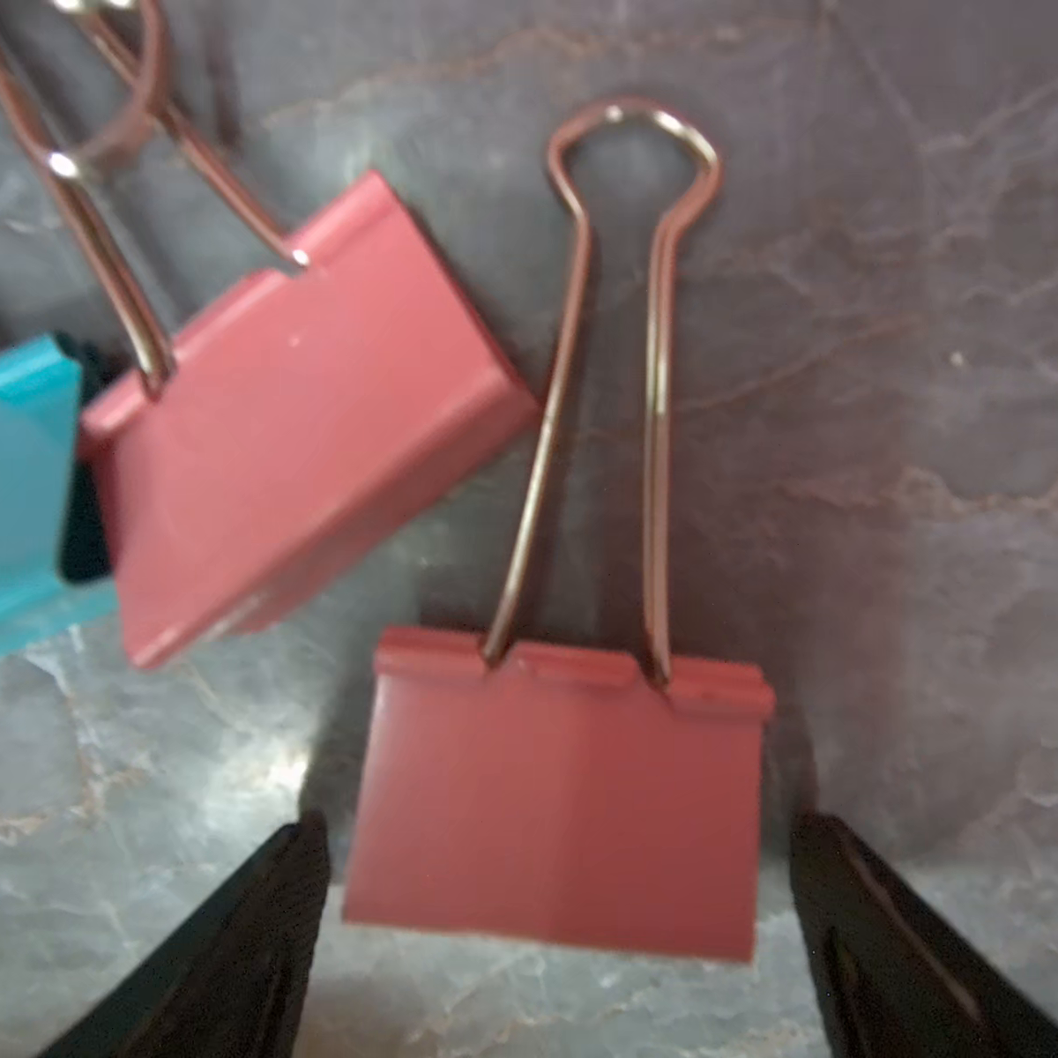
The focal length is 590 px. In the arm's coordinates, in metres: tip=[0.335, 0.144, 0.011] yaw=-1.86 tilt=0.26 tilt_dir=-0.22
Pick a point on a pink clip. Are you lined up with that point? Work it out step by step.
Pink clip: pixel (559, 795)
Spot straight below the gripper: (554, 846)
Offset right in the image ≈ 0.000 m
Offset up in the image ≈ 0.023 m
Image right, in the arm's axes = (cos(yaw), sin(yaw)) = (cos(-1.86), sin(-1.86)) = (-0.285, -0.958)
Image up, in the arm's axes = (-sin(yaw), cos(yaw)) = (0.958, -0.285)
Move = offset right * image right + offset up * image up = 0.000 * (-0.285, -0.958) + 0.023 * (0.958, -0.285) = (0.022, -0.007) m
Target = tip + move = (0.335, 0.144) + (0.022, -0.007) = (0.357, 0.137) m
Distance to move = sqrt(0.022^2 + (-0.007)^2) = 0.023 m
Lined up (within 0.02 m)? 0.023 >= 0.02, so no
